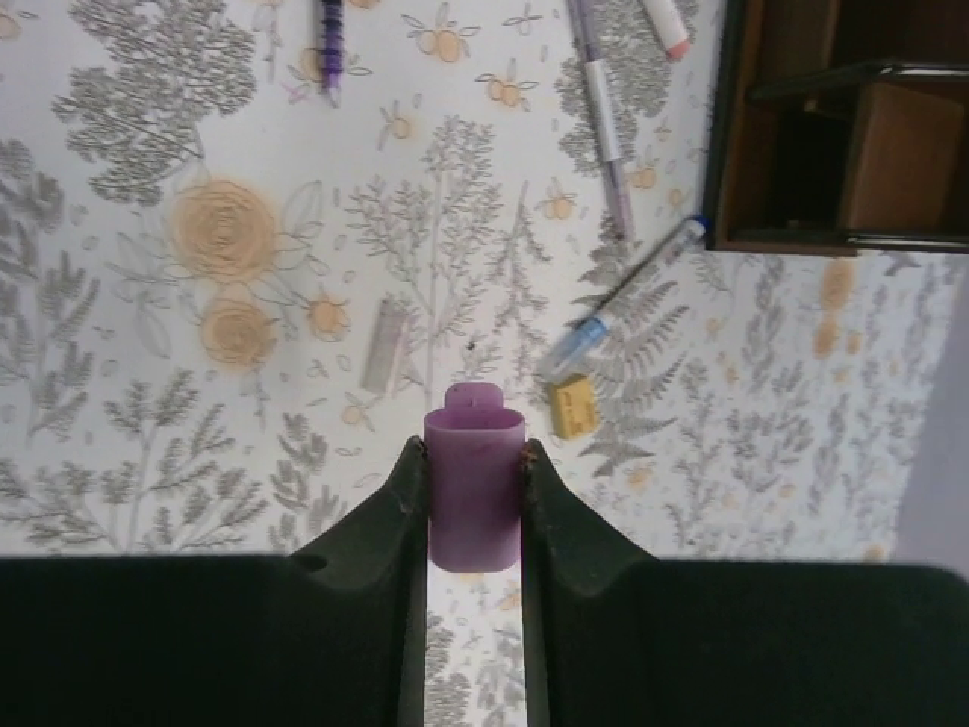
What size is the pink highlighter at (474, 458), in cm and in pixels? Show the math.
True span ≈ 4.3 cm
Edges: (474, 382), (474, 571)
Span in pixels = 571 − 382 = 189 px
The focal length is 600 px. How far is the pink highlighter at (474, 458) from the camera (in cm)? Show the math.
Distance from the camera = focal length × true span / span in pixels = 600 × 4.3 / 189 = 13.7 cm
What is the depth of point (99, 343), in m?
0.23
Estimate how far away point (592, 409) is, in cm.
33.5
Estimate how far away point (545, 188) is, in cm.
30.3
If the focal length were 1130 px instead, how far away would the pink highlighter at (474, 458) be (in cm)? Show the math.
Distance from the camera = focal length × true span / span in pixels = 1130 × 4.3 / 189 = 25.7 cm
